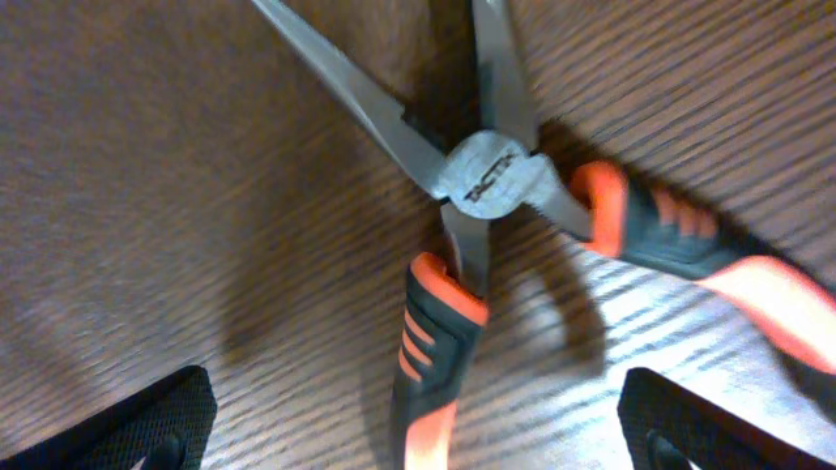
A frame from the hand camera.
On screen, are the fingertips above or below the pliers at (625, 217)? below
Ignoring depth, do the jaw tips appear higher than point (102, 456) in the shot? yes
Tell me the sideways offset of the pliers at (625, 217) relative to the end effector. 38 mm to the right
